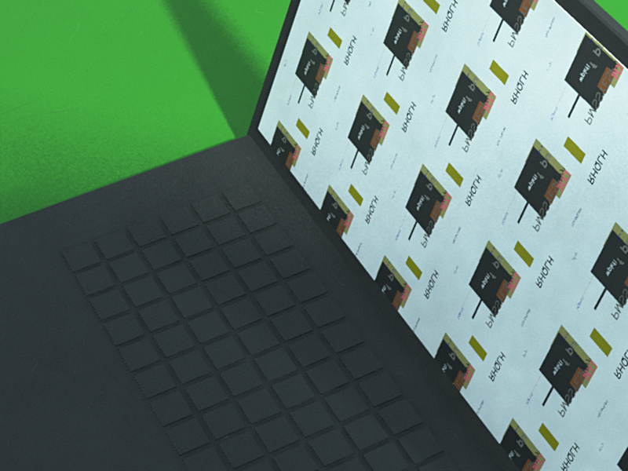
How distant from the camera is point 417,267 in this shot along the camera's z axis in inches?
29.01

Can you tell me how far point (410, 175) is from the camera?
734 mm

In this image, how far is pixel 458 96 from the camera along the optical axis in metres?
0.70

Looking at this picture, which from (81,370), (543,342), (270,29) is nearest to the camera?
(543,342)

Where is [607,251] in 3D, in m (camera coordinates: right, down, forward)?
(0.123, 0.007, 0.626)

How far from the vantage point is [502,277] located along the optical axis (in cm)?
68.4

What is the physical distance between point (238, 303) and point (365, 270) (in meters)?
0.07

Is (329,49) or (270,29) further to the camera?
(270,29)

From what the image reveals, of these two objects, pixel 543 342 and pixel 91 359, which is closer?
pixel 543 342

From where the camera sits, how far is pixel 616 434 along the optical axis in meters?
0.63

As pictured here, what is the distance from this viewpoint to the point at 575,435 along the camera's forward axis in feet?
2.14

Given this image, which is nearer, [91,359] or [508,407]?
[508,407]

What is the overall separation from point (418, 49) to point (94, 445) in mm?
245

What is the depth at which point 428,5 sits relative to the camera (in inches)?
27.95

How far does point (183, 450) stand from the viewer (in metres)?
0.70

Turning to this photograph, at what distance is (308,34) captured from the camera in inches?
31.39

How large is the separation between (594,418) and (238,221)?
0.25 metres

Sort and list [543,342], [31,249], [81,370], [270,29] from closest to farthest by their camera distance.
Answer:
[543,342]
[81,370]
[31,249]
[270,29]

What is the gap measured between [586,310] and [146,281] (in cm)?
24.7

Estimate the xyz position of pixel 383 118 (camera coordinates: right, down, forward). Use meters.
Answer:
(0.035, -0.059, 0.748)

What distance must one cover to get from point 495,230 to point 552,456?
10.5 centimetres

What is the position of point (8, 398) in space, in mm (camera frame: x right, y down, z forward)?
(-149, 79, 727)

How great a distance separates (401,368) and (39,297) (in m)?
0.19
